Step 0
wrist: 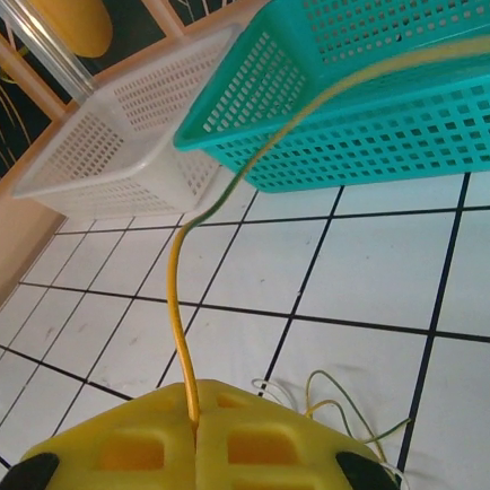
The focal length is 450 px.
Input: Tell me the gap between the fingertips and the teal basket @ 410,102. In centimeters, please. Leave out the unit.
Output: 26.2
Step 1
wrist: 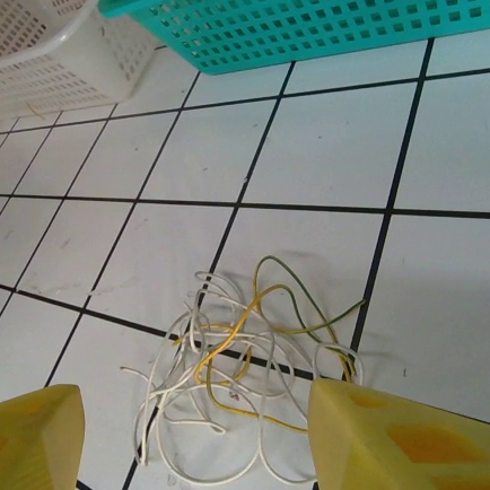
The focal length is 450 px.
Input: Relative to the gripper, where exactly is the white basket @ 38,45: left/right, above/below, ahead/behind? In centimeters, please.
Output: left by 12.6, then up by 5.3, then forward by 34.3
